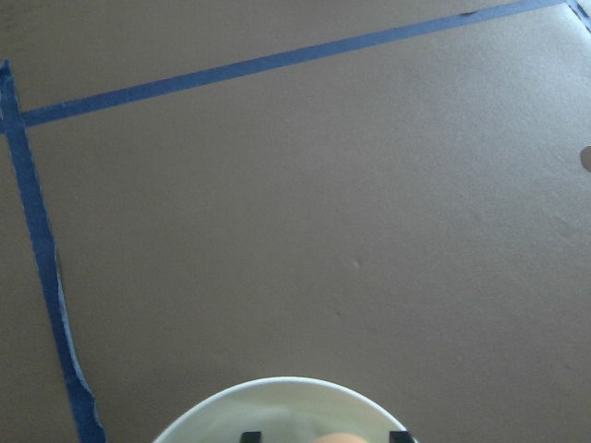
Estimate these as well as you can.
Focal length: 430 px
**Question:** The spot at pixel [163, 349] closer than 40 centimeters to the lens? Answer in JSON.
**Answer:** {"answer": true}

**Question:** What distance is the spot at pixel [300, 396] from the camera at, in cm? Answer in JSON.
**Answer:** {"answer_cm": 18.6}

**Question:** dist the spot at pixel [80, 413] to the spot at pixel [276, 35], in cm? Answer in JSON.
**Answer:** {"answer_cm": 23.7}

